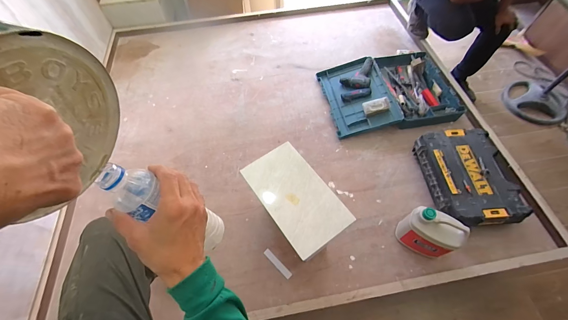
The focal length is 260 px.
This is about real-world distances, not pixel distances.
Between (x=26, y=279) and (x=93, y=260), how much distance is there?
0.645 m

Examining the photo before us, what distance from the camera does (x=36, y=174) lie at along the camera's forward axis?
5.99 inches

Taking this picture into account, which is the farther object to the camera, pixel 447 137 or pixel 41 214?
pixel 447 137

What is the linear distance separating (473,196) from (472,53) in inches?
43.83

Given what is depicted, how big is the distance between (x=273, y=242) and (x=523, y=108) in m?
1.815

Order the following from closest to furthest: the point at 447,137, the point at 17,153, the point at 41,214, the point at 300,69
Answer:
the point at 17,153 → the point at 41,214 → the point at 447,137 → the point at 300,69

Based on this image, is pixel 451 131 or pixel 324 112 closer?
pixel 451 131

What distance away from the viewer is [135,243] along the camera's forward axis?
0.286 m

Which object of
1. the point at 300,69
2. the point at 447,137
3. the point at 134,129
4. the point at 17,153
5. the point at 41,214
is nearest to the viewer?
the point at 17,153

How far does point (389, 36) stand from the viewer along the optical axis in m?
1.690

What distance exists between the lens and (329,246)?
3.302 ft

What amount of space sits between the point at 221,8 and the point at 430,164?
1748 mm

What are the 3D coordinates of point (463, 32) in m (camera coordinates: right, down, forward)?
(0.878, -0.622, 1.251)

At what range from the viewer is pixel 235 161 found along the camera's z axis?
4.044 feet

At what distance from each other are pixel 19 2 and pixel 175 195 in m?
1.392

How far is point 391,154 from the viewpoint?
1235 mm

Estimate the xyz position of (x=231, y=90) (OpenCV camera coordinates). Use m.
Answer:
(-0.304, -0.404, 1.480)

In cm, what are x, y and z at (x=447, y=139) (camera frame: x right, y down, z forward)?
(71.5, -8.8, 111.5)

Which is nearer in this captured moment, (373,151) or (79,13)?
(373,151)

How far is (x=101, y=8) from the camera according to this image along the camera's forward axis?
1629 mm

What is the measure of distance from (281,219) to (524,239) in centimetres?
89.0

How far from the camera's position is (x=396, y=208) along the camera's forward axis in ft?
3.503

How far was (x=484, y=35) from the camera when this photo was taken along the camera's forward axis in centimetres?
147.3
